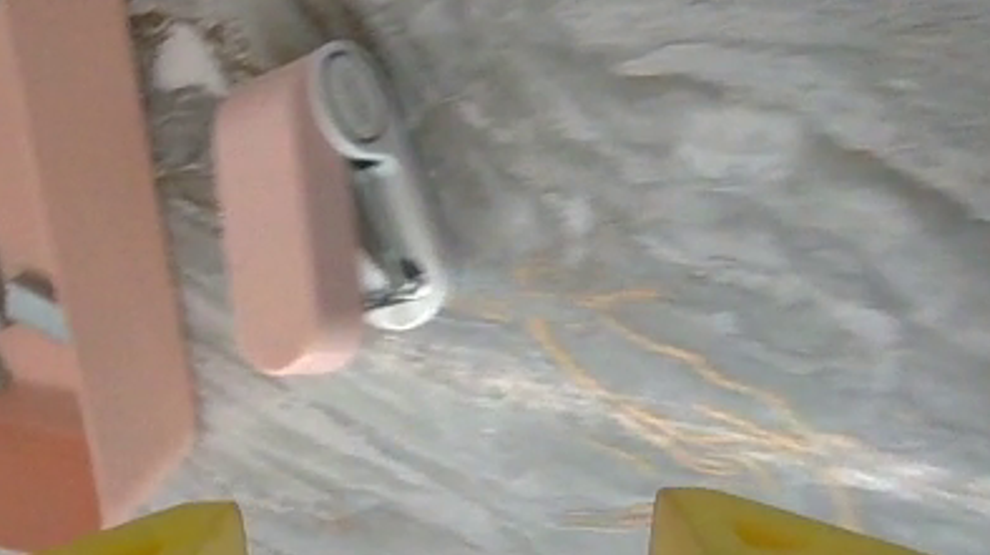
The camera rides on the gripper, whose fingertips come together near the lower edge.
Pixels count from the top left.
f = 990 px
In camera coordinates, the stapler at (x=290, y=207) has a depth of 0.19m.
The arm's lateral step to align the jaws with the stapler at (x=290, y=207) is 0.03m left.
